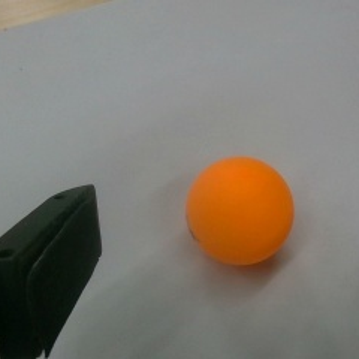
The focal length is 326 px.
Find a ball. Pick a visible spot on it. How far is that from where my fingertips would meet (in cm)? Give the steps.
Where the fingertips would meet: at (232, 201), depth ≈ 11.4 cm
Ball: at (239, 210), depth ≈ 10.7 cm
Ahead = object depth - fingertip depth = 10.7 - 11.4 = -0.7 cm
Right of the fingertips ≈ 0.2 cm
Down from the fingertips ≈ 0.3 cm
Total distance = sqrt(ahead^2 + right^2 + down^2) = sqrt((-0.7)^2 + 0.2^2 + 0.3^2) = 0.8 cm
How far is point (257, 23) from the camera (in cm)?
24.0
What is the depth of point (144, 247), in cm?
13.4
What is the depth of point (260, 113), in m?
0.184
